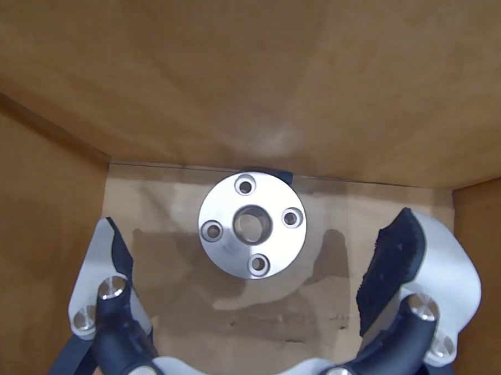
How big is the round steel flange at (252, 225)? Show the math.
True size ~ 5.7 cm
Edge pixels: (198, 225), (306, 225)
Apparent size = 306 - 198 = 108 px
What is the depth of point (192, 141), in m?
0.122
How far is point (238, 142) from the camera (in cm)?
11.8
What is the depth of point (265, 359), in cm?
15.5
